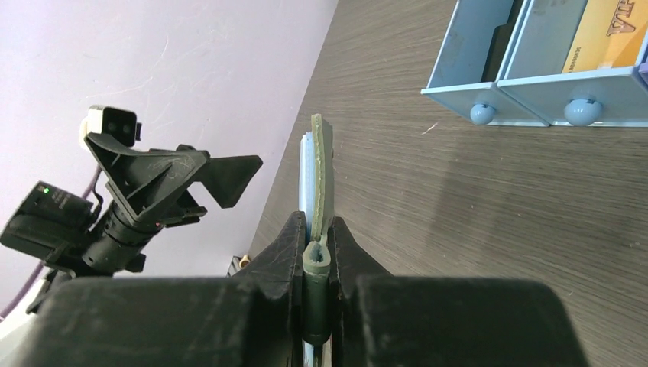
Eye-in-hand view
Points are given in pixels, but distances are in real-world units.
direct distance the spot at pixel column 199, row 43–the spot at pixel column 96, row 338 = 77.8cm.
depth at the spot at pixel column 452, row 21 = 28.9cm.
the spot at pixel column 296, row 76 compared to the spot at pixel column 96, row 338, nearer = The spot at pixel column 96, row 338.
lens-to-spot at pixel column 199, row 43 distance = 69.8cm.
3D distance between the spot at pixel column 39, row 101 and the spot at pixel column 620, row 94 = 82.5cm.
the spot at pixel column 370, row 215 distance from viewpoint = 42.5cm.
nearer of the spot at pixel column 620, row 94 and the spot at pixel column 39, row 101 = The spot at pixel column 620, row 94.
